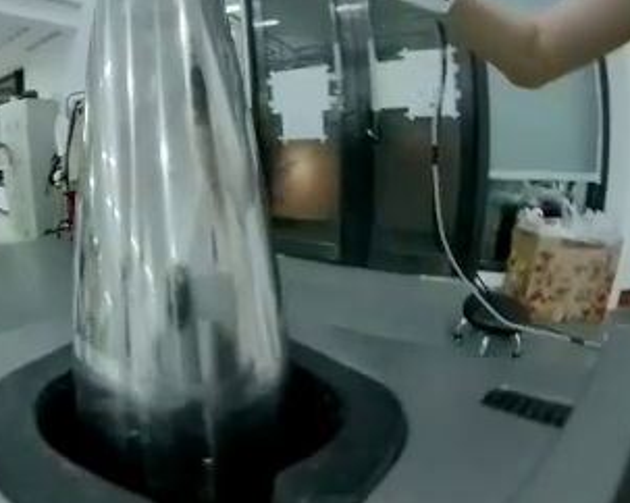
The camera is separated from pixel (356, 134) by 2.35 metres.
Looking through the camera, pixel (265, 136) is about 2.53 metres away.
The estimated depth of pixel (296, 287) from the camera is 2.37 metres.
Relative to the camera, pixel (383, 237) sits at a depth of 2.62 metres.
